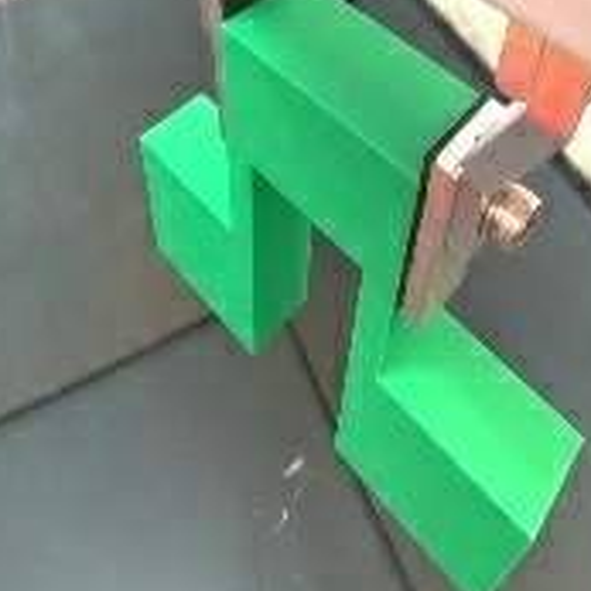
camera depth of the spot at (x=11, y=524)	14.2 inches
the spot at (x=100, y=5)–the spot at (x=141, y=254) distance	5.4 inches
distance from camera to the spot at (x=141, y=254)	16.2 inches
